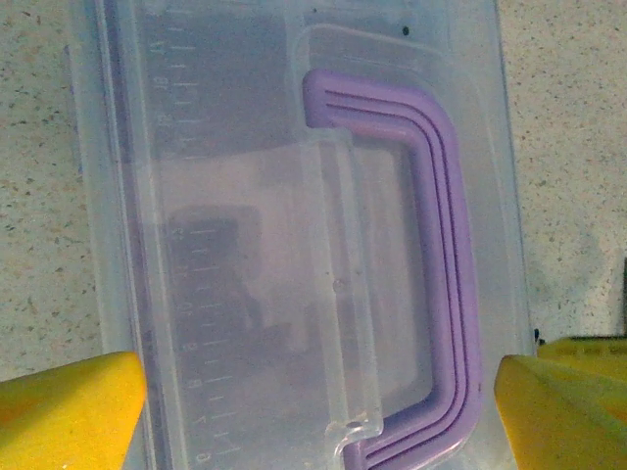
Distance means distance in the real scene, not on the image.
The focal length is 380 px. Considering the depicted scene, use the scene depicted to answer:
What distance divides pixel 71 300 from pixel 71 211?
0.159 ft

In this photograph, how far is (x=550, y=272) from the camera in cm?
29.3

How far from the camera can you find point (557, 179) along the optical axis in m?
0.30

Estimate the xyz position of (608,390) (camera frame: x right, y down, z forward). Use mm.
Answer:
(55, 29, 71)

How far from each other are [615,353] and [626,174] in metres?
0.20

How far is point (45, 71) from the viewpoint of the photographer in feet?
0.67

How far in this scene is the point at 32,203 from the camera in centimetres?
20.1

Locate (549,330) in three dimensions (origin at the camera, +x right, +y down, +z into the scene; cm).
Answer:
(18.1, 7.4, 29.1)

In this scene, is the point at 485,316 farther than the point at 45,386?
Yes

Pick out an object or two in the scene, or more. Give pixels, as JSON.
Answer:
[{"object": "clear lid", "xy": [196, 117]}, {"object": "purple handle", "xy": [436, 245]}, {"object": "case", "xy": [245, 245]}]

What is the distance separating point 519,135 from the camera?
0.946ft

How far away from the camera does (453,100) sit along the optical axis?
10.75 inches

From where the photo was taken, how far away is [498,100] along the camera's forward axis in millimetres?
284

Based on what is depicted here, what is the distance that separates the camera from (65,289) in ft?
0.67

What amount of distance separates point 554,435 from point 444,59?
0.26 m

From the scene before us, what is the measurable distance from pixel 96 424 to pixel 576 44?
1.298 feet

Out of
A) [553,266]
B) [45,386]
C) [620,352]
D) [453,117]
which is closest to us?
[45,386]

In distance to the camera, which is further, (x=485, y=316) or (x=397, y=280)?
(x=485, y=316)
